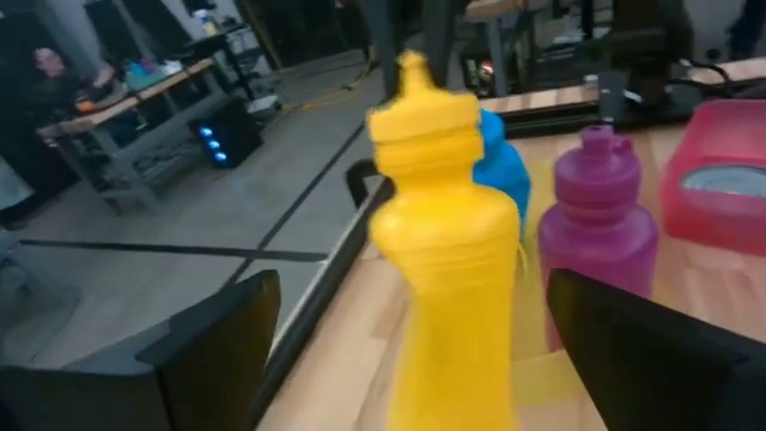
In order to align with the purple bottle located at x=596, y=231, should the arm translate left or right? right
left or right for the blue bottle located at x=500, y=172 right
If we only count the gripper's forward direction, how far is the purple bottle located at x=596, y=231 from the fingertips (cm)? roughly 11.8 cm
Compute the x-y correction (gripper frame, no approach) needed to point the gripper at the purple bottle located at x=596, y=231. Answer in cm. right: 11.6 cm and down: 3.0 cm
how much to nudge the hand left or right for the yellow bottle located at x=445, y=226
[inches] right: 0.5 in
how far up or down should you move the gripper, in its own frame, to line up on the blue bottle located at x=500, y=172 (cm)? down: 2.7 cm
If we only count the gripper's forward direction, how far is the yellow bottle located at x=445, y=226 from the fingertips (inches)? roughly 1.8 in
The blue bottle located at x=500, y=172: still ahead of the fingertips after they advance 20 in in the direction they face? no
